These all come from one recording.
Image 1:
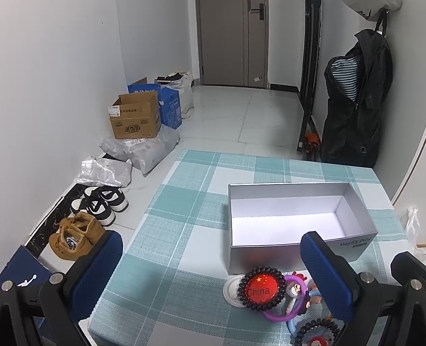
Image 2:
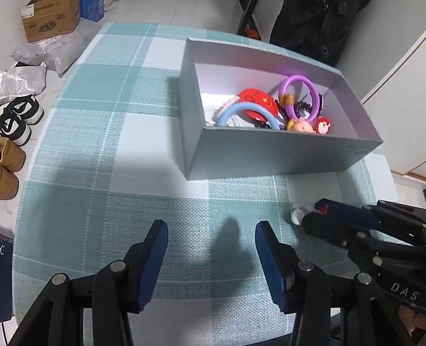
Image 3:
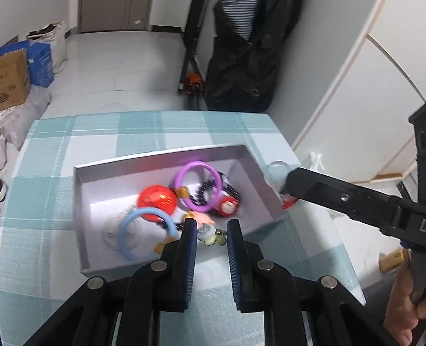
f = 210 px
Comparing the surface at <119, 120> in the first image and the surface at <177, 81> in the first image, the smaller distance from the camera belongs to the surface at <119, 120> in the first image.
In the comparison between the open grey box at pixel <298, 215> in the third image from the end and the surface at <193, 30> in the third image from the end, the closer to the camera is the open grey box at pixel <298, 215> in the third image from the end.
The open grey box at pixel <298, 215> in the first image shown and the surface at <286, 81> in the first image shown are eight feet apart.
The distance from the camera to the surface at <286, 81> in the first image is seven feet.
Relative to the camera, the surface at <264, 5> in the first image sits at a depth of six feet.
